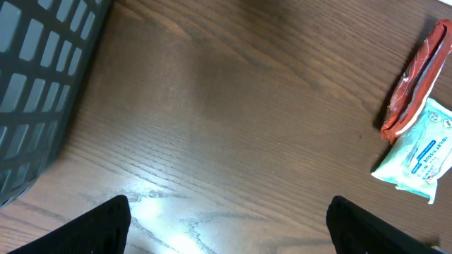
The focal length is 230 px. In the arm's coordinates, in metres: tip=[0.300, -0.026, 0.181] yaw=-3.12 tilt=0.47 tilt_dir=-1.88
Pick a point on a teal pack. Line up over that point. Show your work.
Teal pack: pixel (417, 163)
Spot straight below the gripper: (201, 152)
Offset right in the image ~ 0.269 m
Offset up in the image ~ -0.013 m
Image right, in the arm's axes = (cos(yaw), sin(yaw)) = (cos(-3.12), sin(-3.12)) = (-1.000, -0.022)
Image up, in the arm's axes = (-sin(yaw), cos(yaw)) = (0.022, -1.000)
Move = offset right * image right + offset up * image up = 0.269 * (-1.000, -0.022) + (-0.013) * (0.022, -1.000) = (-0.269, 0.007) m
Goal = tip + move = (0.300, -0.026) + (-0.269, 0.007) = (0.031, -0.019) m
Distance to move = sqrt((-0.269)**2 + 0.007**2) = 0.269 m
Lined up before the move (within 0.02 m)? 0.269 >= 0.02, so no
